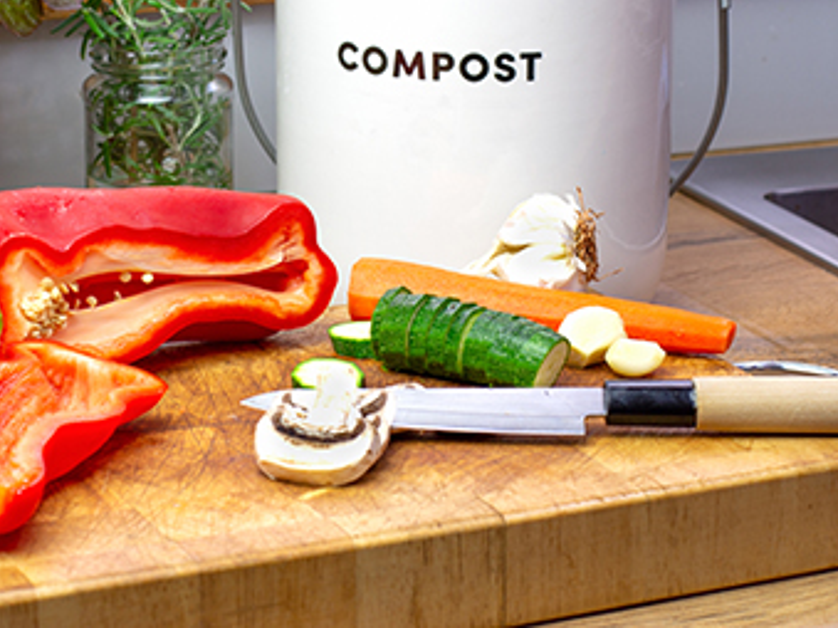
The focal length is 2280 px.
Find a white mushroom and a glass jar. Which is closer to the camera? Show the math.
White mushroom: pixel (325, 433), depth ≈ 81.1 cm
Glass jar: pixel (159, 117), depth ≈ 103.3 cm
Depths: 81.1 < 103.3
Closer to the camera: white mushroom
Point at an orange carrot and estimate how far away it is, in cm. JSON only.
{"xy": [537, 302], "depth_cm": 92.7}
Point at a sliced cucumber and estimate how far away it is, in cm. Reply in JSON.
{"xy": [465, 342], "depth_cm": 87.7}
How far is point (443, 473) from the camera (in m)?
0.813
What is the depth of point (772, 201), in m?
1.201
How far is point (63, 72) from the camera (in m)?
1.159
